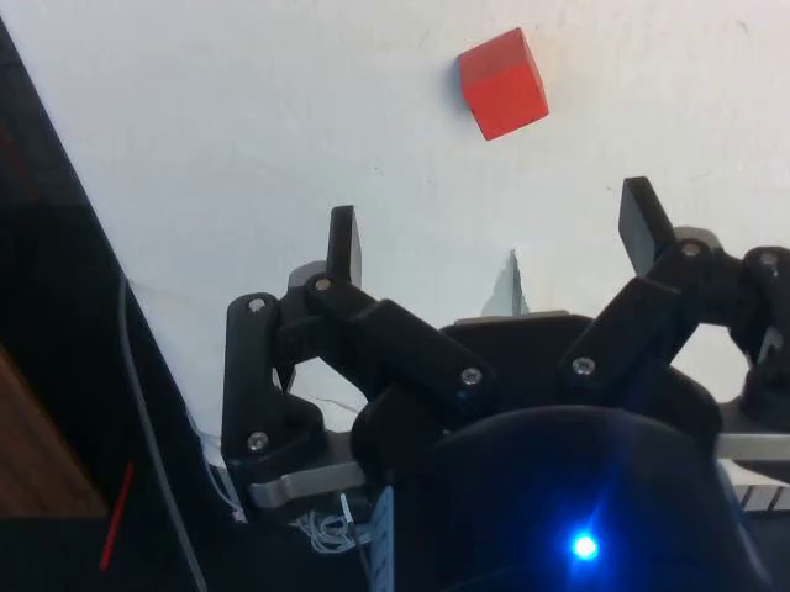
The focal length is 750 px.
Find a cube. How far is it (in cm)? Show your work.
Location: (503, 84)
Edge pixels: (483, 43), (520, 129)
Apparent span = √((520 - 483)² + (129 - 43)²) = 94 px
True span ≈ 6.9 cm
Distance = focal length × true span / apparent span = 750 × 6.9 / 94 = 55.1 cm
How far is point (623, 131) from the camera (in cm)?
60.5
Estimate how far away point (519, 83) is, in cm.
52.1
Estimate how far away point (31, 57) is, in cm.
57.3
